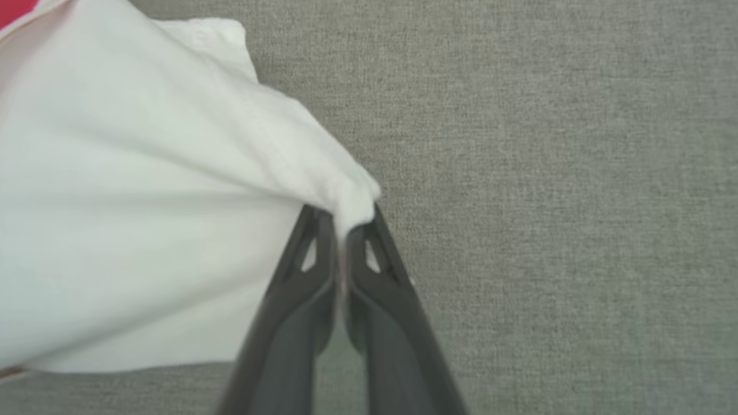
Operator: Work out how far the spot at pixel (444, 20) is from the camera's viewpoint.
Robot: ~183 mm
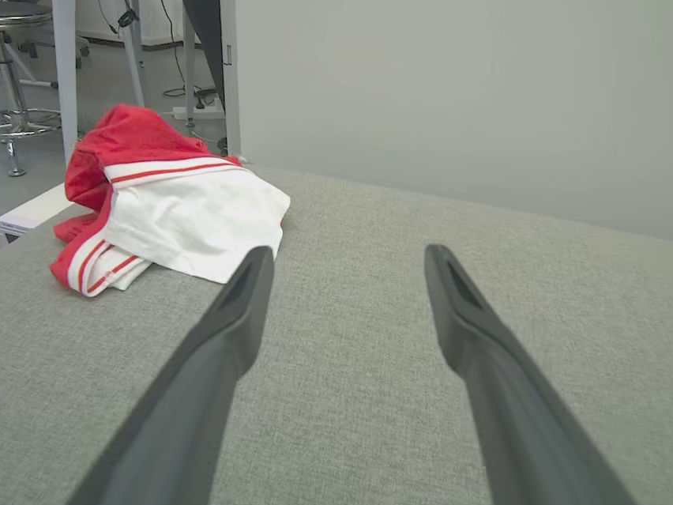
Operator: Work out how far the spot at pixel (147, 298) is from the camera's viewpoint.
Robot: ~284 mm
